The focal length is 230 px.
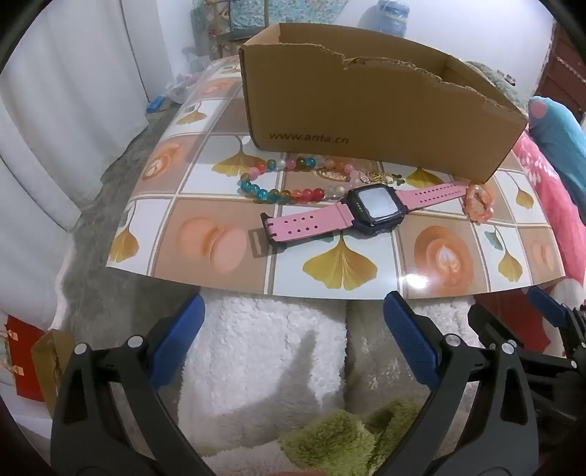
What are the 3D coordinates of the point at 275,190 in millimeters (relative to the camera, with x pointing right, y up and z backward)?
(-18, 39, -198)

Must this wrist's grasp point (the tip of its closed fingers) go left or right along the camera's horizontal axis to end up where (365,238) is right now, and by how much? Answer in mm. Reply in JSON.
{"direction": "right", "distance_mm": 59}

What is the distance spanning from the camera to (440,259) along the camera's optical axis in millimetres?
172

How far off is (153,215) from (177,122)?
172 mm

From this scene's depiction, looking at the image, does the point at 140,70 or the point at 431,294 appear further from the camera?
the point at 140,70

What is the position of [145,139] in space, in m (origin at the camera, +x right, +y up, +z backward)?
(-0.872, 0.552, -1.018)

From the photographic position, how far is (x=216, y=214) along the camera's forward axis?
197mm

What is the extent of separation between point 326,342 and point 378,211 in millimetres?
112

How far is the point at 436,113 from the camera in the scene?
0.505ft

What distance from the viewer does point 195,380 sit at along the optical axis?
138 millimetres

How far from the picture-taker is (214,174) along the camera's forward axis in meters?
0.22

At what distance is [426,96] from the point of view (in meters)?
0.14

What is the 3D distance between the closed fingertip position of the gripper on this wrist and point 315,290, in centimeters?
3.9

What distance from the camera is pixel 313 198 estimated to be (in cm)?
19.7

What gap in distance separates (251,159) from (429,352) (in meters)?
0.23

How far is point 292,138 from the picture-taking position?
8.21 inches

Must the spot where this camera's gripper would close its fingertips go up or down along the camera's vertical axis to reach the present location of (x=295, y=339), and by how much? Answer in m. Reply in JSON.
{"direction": "down", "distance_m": 0.045}

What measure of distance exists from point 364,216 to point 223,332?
14.5 centimetres

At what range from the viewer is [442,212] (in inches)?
7.66

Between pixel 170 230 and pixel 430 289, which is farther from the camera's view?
pixel 170 230

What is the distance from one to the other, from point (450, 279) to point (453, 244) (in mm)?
37

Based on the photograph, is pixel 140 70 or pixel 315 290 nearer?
pixel 315 290

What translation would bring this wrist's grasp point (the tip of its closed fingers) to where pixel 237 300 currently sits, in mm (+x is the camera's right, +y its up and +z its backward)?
(-46, -19, -41)

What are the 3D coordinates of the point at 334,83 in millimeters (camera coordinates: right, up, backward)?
(32, 122, -151)

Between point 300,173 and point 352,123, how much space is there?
0.230 ft

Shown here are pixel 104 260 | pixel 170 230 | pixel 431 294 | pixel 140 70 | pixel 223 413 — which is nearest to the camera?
pixel 223 413

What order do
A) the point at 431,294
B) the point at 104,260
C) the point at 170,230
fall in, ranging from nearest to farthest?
1. the point at 431,294
2. the point at 170,230
3. the point at 104,260
